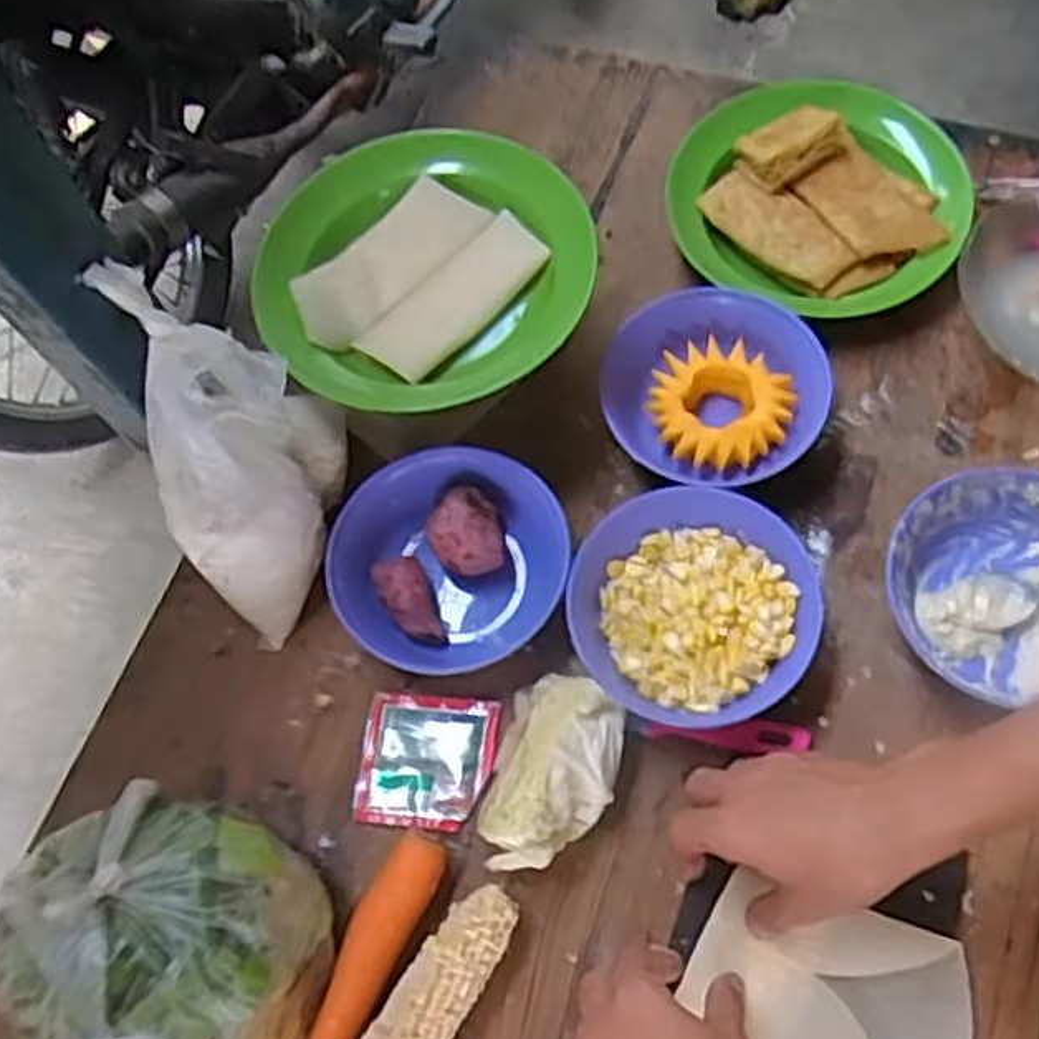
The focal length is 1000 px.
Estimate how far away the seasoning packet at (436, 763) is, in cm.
60.0
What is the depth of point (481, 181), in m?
0.606
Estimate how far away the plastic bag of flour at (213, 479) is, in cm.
57.7
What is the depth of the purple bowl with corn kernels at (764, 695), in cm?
60.8
